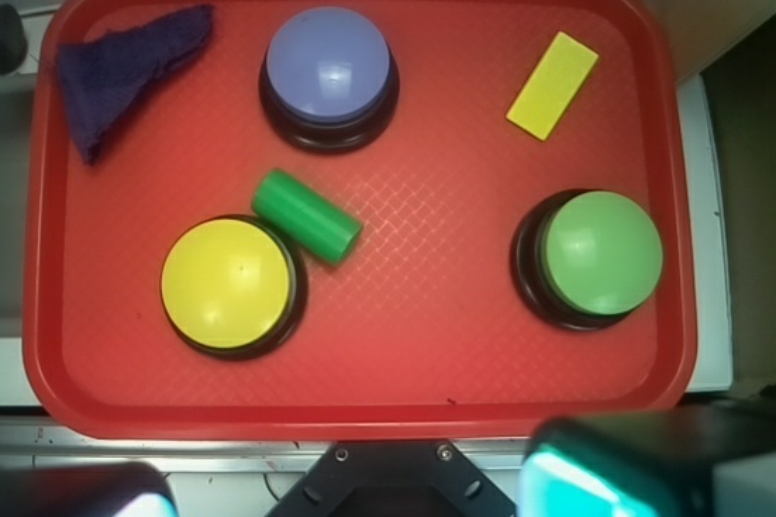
**Question:** Determine the length of the yellow wedge. I need it in meters. Return JSON.
**Answer:** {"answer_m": 0.06}

**Question:** would the yellow wedge be more than 0.01 meters across
Return JSON.
**Answer:** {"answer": true}

**Question:** Depth reading at the yellow wedge (meters)? Return JSON.
**Answer:** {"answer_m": 0.28}

**Question:** distance from camera to the green button (meters)? Return JSON.
**Answer:** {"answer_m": 0.25}

